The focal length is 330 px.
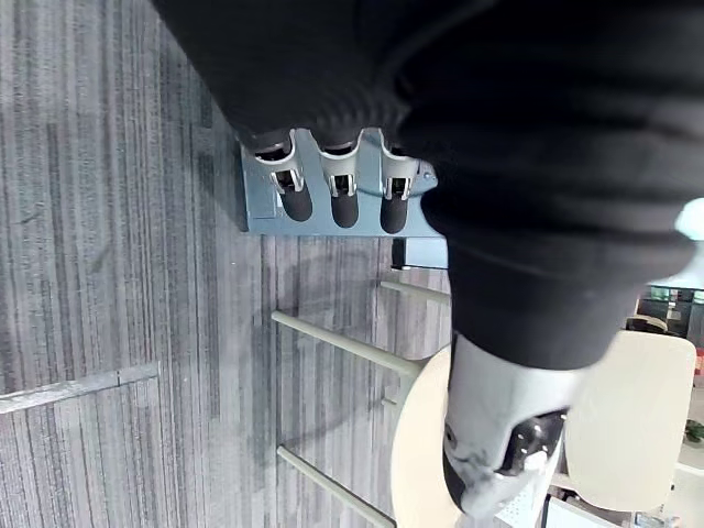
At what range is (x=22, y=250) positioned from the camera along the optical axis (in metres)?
0.480

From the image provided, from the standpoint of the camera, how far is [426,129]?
0.052 m

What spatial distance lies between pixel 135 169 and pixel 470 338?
2.213ft

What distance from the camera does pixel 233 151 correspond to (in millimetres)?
688

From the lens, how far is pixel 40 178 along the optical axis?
486mm

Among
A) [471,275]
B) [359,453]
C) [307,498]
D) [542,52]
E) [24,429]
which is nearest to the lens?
[542,52]

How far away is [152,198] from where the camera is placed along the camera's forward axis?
59.3 cm

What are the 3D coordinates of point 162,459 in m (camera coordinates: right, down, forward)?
(-0.387, 0.360, 0.647)

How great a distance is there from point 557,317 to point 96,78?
716 millimetres

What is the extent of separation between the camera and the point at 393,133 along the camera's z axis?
0.064m

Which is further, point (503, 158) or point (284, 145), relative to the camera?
point (284, 145)

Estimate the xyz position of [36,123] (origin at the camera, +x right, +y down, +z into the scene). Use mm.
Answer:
(-469, -216, 476)

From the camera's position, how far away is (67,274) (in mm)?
519

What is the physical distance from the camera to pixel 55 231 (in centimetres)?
50.5

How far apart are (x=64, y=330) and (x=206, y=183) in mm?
339

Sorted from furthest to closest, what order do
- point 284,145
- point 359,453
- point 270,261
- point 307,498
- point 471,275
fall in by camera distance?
1. point 359,453
2. point 307,498
3. point 270,261
4. point 284,145
5. point 471,275

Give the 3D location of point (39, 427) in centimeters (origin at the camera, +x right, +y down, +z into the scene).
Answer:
(-49.9, 23.8, 51.0)

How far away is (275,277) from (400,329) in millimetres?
551

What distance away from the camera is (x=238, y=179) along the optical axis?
70.1 cm

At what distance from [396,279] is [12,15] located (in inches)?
39.01

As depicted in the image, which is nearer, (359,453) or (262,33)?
(262,33)

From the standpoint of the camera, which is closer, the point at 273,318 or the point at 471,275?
the point at 471,275

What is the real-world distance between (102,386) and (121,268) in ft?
0.665
